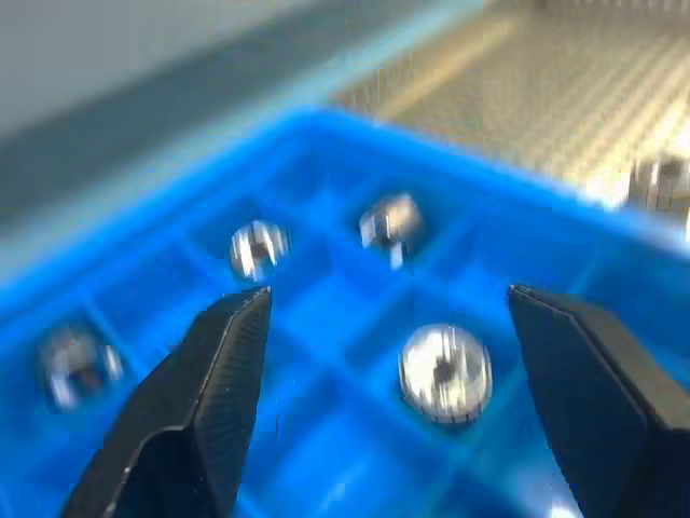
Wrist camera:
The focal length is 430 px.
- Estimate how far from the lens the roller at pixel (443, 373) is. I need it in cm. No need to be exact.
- From the look of it, the roller at pixel (443, 373) is 16 cm from the camera.
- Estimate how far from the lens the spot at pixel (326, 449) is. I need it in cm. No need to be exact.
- From the look of it, the spot at pixel (326, 449) is 16 cm from the camera.
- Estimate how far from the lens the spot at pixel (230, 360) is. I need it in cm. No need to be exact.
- From the look of it, the spot at pixel (230, 360) is 7 cm from the camera.
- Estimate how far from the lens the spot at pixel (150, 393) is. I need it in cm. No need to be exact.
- From the look of it, the spot at pixel (150, 393) is 6 cm from the camera.
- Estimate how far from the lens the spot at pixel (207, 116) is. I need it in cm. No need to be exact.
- From the look of it, the spot at pixel (207, 116) is 37 cm from the camera.
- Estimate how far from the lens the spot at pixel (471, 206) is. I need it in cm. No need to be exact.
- From the look of it, the spot at pixel (471, 206) is 21 cm from the camera.
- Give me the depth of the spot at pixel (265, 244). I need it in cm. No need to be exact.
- The estimated depth of the spot at pixel (265, 244) from the camera is 22 cm.
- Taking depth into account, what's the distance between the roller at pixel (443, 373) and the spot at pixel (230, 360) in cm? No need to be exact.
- The estimated distance from the spot at pixel (230, 360) to the roller at pixel (443, 373) is 11 cm.
